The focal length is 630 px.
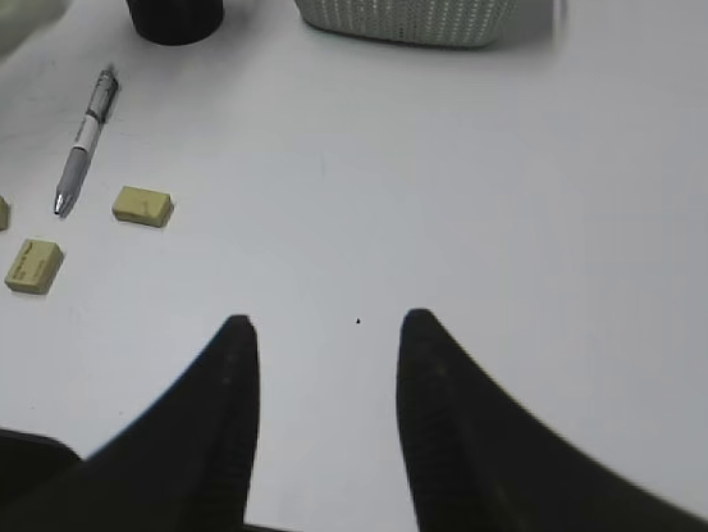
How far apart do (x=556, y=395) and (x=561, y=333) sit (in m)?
0.038

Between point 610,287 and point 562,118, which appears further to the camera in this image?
point 562,118

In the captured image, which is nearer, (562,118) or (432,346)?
(432,346)

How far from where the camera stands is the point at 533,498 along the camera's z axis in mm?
67

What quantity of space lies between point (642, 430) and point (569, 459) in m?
0.295

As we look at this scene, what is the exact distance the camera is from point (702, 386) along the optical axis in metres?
0.350

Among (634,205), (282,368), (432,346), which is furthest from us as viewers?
(634,205)

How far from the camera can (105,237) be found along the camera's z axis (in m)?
0.399

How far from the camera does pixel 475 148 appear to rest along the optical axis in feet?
1.456

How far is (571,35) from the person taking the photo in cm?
51.2

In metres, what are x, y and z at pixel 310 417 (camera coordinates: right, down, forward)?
(-0.023, 0.080, 0.338)

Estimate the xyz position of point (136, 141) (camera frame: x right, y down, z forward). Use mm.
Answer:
(-156, -89, 445)

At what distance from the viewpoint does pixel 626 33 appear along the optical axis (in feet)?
1.682

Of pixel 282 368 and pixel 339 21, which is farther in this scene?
pixel 339 21

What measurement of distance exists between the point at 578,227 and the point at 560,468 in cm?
35.6

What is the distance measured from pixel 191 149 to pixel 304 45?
138mm

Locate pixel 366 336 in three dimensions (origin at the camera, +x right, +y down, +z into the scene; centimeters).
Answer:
(0.7, 4.0, 36.4)

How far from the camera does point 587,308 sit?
374 millimetres

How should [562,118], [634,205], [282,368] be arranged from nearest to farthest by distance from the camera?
1. [282,368]
2. [634,205]
3. [562,118]

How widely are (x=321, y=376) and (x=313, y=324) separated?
32 mm

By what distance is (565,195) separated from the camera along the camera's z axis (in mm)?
420

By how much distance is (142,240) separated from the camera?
39.8cm
